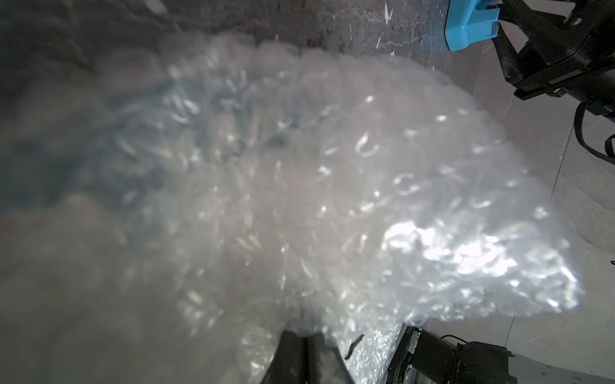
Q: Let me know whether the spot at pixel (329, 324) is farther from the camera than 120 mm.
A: no
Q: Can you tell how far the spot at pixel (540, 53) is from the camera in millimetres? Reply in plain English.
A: About 205 mm from the camera.
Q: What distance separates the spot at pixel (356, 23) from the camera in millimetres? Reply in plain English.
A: Maybe 104 mm.
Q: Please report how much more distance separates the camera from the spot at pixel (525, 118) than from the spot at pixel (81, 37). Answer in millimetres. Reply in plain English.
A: The spot at pixel (525, 118) is 487 mm farther back.
